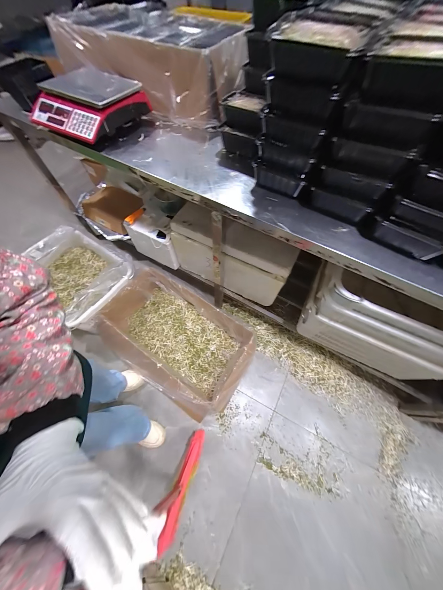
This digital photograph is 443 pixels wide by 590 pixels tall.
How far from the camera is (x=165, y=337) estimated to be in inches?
45.11

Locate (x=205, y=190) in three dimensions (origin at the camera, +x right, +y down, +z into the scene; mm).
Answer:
(-50, -323, 618)

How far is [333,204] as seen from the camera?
55.9 cm

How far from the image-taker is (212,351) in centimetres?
115.1

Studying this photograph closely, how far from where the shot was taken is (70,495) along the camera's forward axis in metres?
0.18

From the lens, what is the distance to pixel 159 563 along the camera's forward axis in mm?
811

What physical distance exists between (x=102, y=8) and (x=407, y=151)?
132.6cm

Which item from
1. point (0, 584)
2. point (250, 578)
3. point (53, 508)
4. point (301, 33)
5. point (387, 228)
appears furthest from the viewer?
point (250, 578)

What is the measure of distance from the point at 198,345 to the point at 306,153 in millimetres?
984

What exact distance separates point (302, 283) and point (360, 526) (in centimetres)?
110.2

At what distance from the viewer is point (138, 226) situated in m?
1.05

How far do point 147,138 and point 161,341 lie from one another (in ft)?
3.06

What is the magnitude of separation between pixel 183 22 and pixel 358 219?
102.5cm

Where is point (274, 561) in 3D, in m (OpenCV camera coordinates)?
(0.210, 1.064, 0.798)

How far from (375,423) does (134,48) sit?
1.89 metres

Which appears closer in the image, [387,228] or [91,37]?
[387,228]

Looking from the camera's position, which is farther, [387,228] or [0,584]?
[387,228]

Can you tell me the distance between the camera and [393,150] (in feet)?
1.37

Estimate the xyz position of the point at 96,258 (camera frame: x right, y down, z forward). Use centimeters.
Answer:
(-77.1, -22.3, 124.1)

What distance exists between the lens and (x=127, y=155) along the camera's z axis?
2.289 ft

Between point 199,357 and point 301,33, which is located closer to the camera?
point 301,33

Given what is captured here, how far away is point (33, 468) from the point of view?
19.8 centimetres

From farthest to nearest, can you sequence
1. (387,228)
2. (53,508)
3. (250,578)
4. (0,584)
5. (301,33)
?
(250,578)
(387,228)
(301,33)
(0,584)
(53,508)
